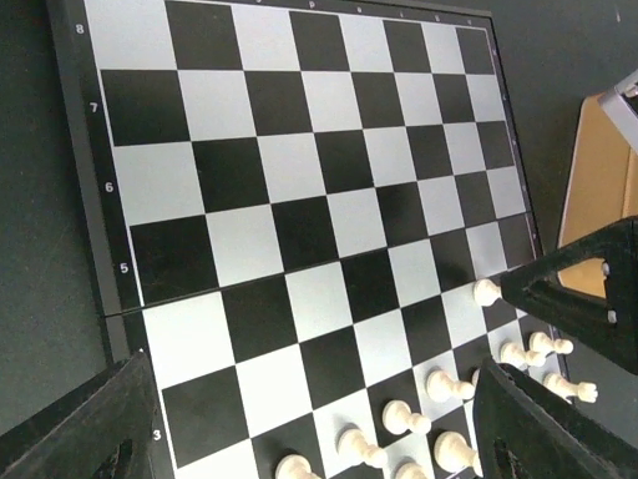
### Between the point at [26, 40] and the point at [444, 20], which is nearer the lens?
That's the point at [26, 40].

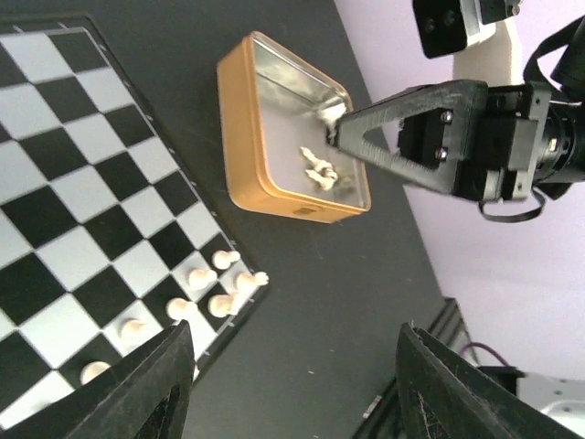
### Between the point at [305, 344] and the point at [497, 198], which is nearer the lens?
That's the point at [497, 198].

